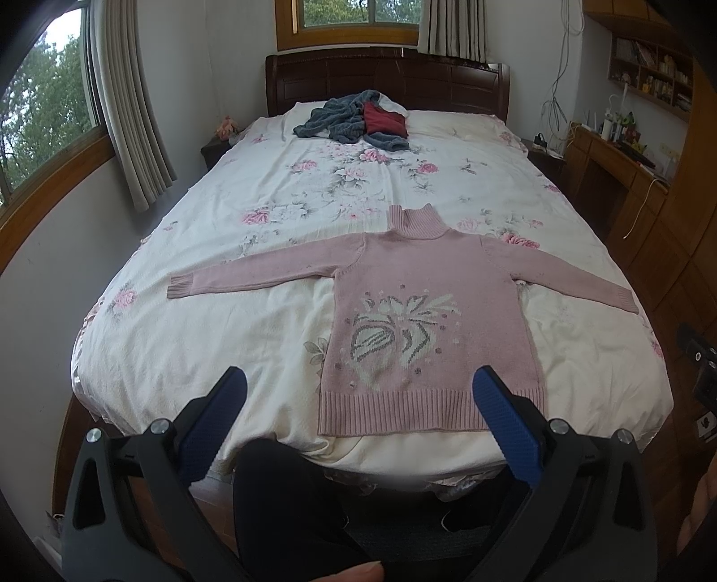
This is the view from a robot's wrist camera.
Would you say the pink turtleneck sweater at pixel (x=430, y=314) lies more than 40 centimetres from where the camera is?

yep

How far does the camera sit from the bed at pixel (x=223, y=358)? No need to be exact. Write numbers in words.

forty-eight centimetres

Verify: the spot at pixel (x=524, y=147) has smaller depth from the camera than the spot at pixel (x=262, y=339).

nope

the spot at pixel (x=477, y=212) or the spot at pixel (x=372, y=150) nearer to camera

the spot at pixel (x=477, y=212)

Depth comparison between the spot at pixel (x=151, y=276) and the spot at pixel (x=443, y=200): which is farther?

the spot at pixel (x=443, y=200)

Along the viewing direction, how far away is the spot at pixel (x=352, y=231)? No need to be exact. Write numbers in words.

seventy-eight centimetres

